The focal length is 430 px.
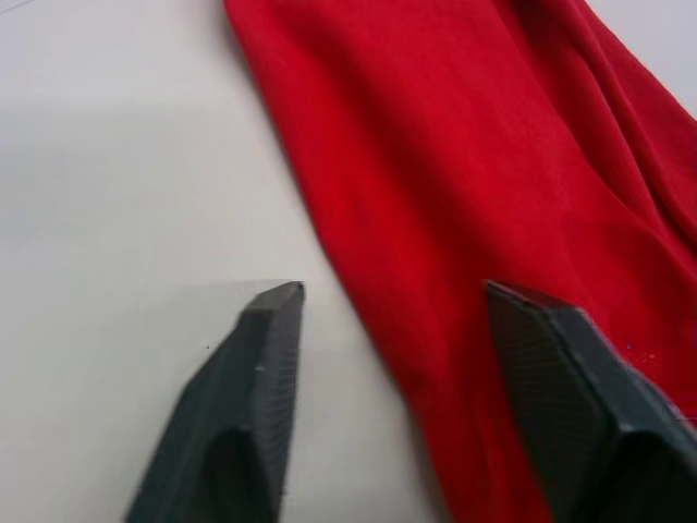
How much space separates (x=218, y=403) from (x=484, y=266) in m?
0.066

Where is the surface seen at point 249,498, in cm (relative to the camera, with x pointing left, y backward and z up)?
(1.5, -6.4, -3.6)

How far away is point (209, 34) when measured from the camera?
0.133m

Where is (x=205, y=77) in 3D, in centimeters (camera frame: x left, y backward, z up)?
(4.3, -12.8, 5.5)

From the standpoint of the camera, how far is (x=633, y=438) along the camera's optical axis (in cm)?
5.5

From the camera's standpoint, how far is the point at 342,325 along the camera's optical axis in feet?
0.329

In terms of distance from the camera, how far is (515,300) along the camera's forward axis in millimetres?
81

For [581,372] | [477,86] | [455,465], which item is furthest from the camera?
[477,86]

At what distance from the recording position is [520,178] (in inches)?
4.43

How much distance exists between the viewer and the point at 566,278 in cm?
10.1

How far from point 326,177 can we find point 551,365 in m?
0.066

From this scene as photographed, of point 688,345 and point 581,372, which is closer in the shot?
point 581,372

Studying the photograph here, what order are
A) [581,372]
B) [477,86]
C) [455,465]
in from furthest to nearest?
[477,86], [455,465], [581,372]

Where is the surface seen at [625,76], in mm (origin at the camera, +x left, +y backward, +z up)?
(-89, -135, 59)

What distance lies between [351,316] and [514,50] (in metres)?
0.101

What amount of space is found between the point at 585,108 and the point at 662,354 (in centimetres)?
7.3

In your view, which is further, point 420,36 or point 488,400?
point 420,36

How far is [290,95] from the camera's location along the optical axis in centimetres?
11.3

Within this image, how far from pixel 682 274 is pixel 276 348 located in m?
0.102

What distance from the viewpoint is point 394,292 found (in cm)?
9.6

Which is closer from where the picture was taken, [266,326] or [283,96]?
[266,326]

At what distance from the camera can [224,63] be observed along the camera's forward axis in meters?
0.131
